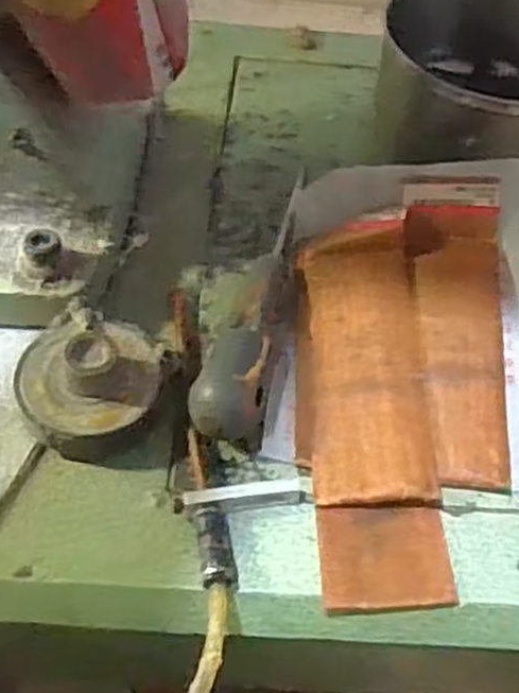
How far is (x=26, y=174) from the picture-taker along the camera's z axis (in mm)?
415

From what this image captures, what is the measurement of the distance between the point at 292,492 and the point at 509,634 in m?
0.11

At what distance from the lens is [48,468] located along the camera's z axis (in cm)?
38.5

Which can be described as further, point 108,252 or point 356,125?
point 356,125

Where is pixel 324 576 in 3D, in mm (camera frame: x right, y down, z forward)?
(28, 96, 353)

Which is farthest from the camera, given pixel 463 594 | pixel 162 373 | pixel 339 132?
pixel 339 132

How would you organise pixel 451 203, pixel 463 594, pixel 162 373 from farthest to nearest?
pixel 451 203
pixel 162 373
pixel 463 594

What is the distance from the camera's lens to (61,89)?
40.0cm

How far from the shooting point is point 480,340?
418 mm

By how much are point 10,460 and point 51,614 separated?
0.238ft

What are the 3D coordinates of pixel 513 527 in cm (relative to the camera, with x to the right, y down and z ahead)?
(11.5, 8.1, 37.2)

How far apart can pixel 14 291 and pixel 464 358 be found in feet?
0.74

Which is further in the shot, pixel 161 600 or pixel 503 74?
pixel 503 74

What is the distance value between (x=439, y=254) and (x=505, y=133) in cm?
9.4

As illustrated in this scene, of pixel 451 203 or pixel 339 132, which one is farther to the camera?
pixel 339 132

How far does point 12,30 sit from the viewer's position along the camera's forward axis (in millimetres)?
373

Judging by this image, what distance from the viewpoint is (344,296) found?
0.43 meters

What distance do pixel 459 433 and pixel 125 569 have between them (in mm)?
162

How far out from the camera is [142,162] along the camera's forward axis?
0.52 m

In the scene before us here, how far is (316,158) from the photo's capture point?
0.52 m

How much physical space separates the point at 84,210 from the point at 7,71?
0.08 metres

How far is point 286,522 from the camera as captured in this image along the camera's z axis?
0.37m

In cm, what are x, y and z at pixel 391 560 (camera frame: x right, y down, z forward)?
(5.7, 9.1, 35.6)
